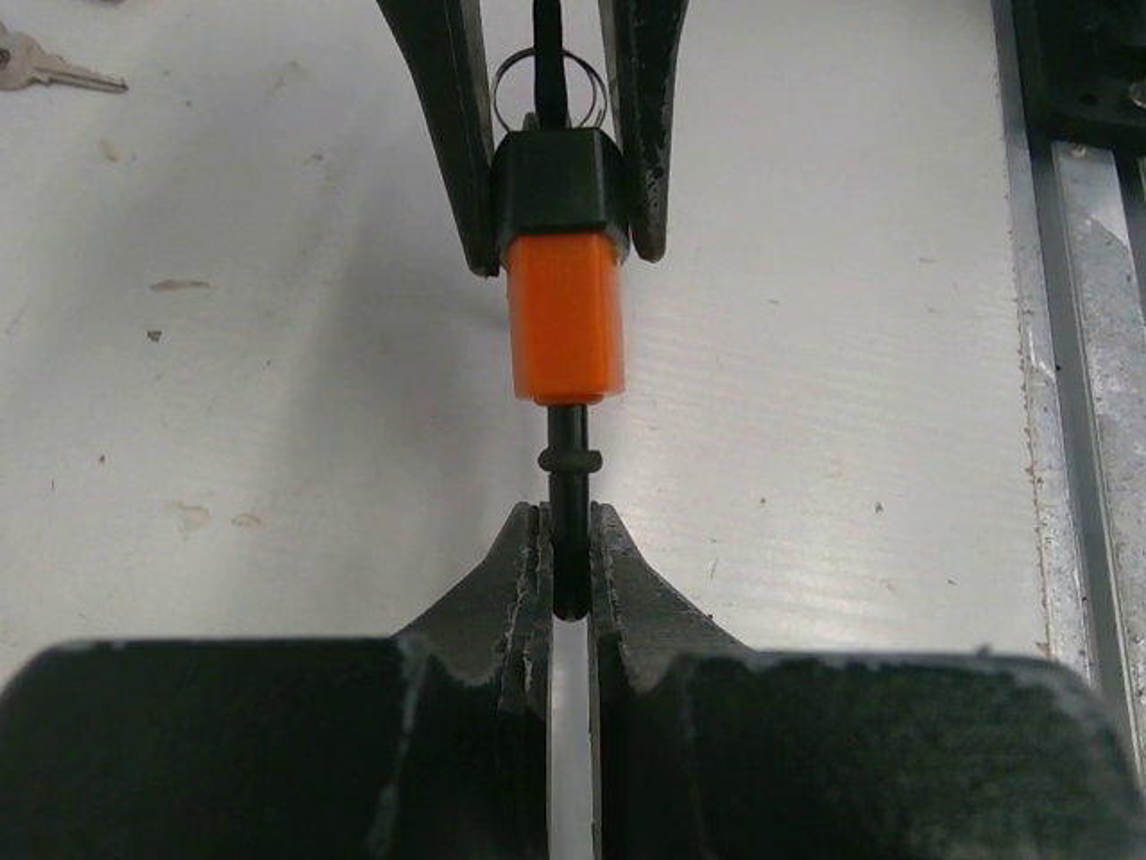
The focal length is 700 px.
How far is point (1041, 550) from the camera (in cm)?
17.4
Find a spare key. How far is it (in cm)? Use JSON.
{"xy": [43, 68], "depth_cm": 21.9}
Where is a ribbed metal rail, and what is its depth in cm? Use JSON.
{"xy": [1075, 359], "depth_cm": 20.1}
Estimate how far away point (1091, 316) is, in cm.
20.8
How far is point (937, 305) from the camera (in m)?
0.202
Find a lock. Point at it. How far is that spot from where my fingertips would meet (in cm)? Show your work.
Where the fingertips would meet: pixel (574, 522), depth ≈ 14.9 cm
Lock: pixel (563, 314), depth ≈ 11.2 cm
Forward = object depth − fingertip depth = 11.2 − 14.9 = -3.7 cm
Right of the fingertips ≈ -0.2 cm
Down from the fingertips ≈ -3.7 cm
Total distance = √(forward² + right² + down²) = √((-3.7)² + (-0.2)² + (-3.7)²) = 5.2 cm
